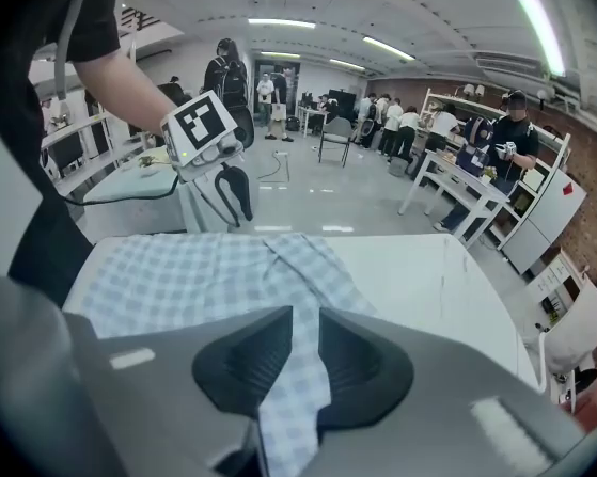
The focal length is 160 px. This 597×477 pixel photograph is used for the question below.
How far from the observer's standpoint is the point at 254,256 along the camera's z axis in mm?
194

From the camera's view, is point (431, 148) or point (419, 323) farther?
point (431, 148)

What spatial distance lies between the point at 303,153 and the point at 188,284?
3.274 meters

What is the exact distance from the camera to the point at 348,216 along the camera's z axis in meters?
1.595

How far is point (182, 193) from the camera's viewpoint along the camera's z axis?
496 mm

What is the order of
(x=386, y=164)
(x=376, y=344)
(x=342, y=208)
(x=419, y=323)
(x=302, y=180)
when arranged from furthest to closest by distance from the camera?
(x=386, y=164)
(x=302, y=180)
(x=342, y=208)
(x=419, y=323)
(x=376, y=344)

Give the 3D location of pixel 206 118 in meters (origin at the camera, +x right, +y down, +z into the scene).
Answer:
(-0.118, -0.147, 0.157)

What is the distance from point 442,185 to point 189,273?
1.902m

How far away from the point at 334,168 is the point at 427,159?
153.2cm

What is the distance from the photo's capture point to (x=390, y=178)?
251.3 cm

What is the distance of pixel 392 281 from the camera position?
0.190 m

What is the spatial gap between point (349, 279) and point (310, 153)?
326.3 cm

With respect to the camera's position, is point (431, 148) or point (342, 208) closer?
point (342, 208)

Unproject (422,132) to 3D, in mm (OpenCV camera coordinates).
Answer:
(2817, -2407, 2626)

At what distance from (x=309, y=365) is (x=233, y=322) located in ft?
0.286

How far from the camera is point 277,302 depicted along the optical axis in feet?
0.513

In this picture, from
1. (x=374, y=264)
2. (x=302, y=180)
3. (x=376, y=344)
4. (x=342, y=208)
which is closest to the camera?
(x=376, y=344)

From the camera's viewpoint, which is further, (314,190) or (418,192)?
(418,192)

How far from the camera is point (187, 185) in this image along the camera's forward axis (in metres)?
0.505

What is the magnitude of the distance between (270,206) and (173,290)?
1.506 meters

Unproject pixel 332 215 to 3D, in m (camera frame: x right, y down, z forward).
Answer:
(0.346, -0.238, 1.589)

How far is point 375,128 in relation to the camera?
11.530ft

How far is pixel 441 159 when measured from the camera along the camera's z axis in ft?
3.376
